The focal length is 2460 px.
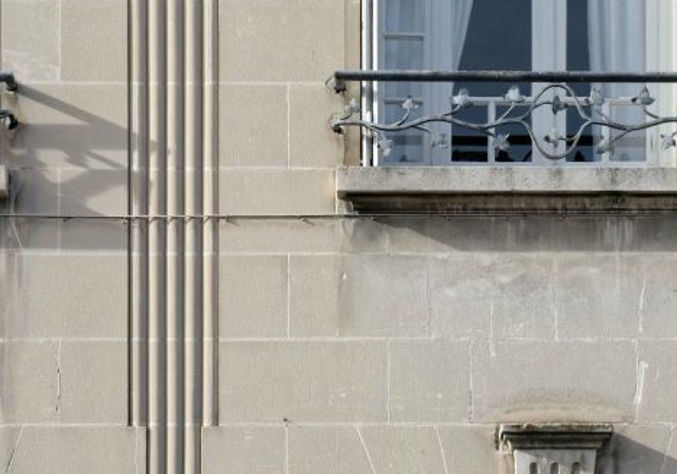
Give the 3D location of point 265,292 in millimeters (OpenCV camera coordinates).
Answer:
(-416, 317, 14023)

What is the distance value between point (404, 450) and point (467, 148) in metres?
1.85

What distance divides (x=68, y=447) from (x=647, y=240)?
348 cm

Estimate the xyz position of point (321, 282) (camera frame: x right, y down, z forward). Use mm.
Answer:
(-95, 259, 14009)

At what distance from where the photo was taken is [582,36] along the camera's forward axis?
14.7m

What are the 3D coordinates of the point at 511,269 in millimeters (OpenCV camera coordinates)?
(983, 185, 13984)

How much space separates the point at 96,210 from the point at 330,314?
1.47 meters

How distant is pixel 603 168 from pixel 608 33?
117cm

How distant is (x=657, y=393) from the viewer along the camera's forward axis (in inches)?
549

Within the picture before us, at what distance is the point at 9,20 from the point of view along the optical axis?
1421 cm

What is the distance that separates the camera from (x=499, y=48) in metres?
14.6

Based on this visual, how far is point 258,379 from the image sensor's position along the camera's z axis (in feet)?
45.9

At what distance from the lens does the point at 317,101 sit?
14.2 metres

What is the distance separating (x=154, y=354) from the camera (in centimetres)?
1400

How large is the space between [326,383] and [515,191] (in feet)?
5.02

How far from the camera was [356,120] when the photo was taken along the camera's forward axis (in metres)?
13.9

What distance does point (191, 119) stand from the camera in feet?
46.4

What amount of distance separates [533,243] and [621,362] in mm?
838
